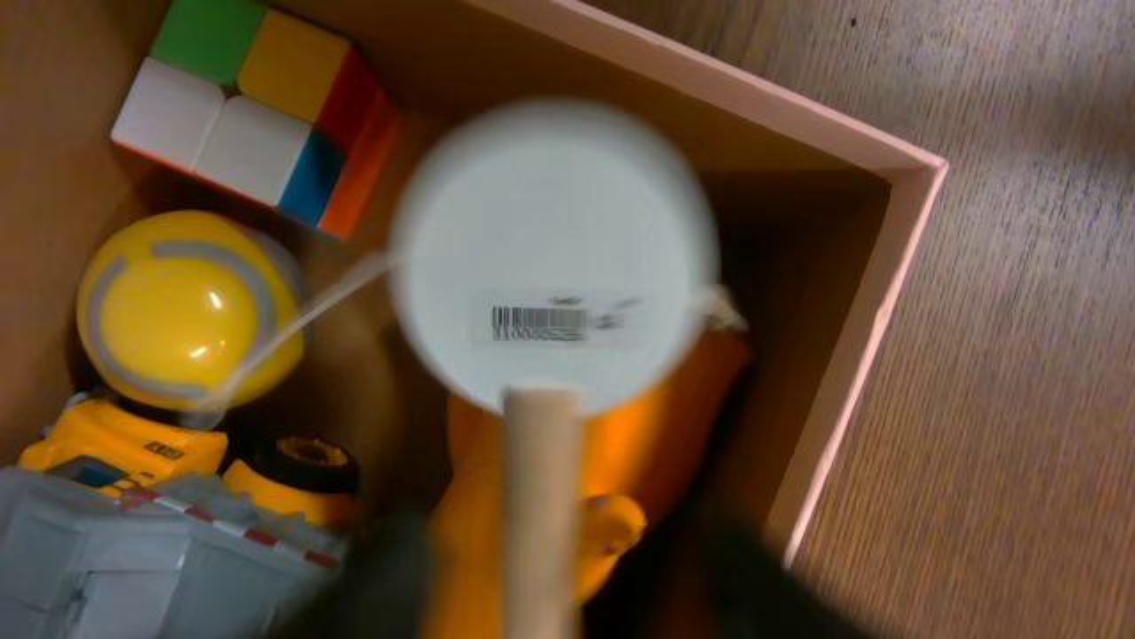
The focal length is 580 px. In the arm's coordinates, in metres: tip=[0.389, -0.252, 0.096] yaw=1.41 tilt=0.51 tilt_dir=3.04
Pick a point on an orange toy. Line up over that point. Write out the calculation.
Orange toy: at (648, 437)
Going straight down, the gripper lands at: (571, 481)
Error right in the picture ≈ 0.018 m
Error up in the picture ≈ 0.009 m
Picture right, in the arm's axes = (cos(yaw), sin(yaw)) = (cos(1.41), sin(1.41)) = (0.160, 0.987)
Picture up, in the arm's axes = (-sin(yaw), cos(yaw)) = (-0.987, 0.160)
Move = error right × picture right + error up × picture up = 0.018 × (0.160, 0.987) + 0.009 × (-0.987, 0.160) = (-0.006, 0.019) m
Goal = tip + move = (0.389, -0.252) + (-0.006, 0.019) = (0.383, -0.233) m
Distance to move = √((-0.006)² + 0.019²) = 0.01992 m
Already lined up (within 0.02 m)? 0.01992 < 0.02, so yes
